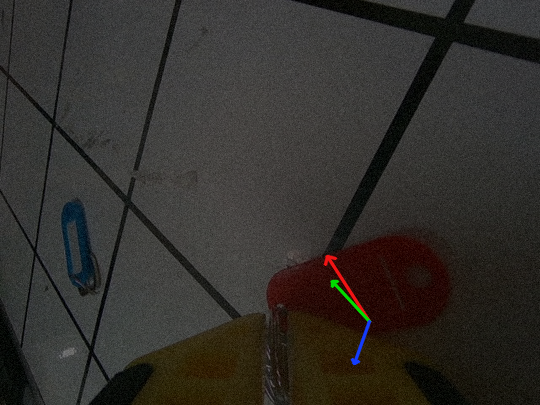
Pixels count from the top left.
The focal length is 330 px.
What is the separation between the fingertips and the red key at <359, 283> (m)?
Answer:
Around 0.026 metres
